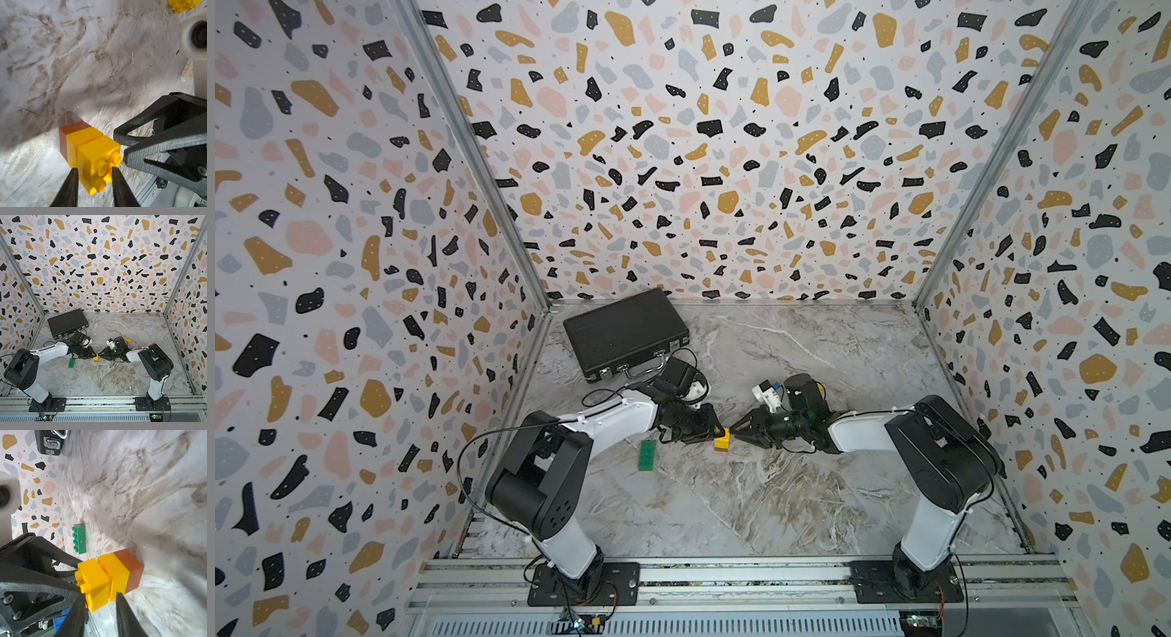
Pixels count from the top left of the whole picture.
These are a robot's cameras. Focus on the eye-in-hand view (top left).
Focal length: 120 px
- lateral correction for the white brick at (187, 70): right
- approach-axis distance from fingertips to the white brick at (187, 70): 24 cm
